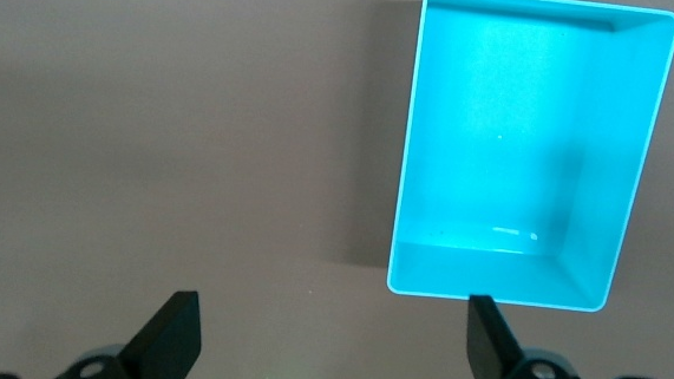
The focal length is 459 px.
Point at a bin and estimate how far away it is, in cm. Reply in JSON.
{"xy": [525, 124], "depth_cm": 54.8}
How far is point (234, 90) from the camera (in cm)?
54.4
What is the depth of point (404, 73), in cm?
53.7
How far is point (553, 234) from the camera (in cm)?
58.1
